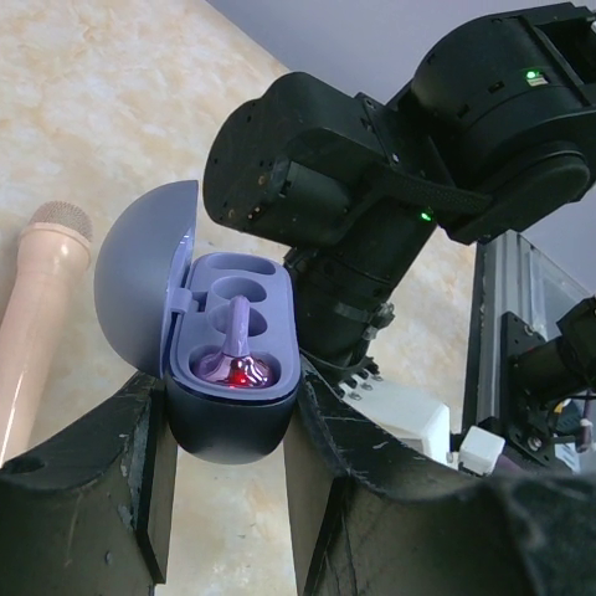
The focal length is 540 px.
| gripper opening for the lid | 0.8 inches |
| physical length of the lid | 1.7 inches |
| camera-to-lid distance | 4.8 inches |
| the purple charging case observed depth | 4.5 inches |
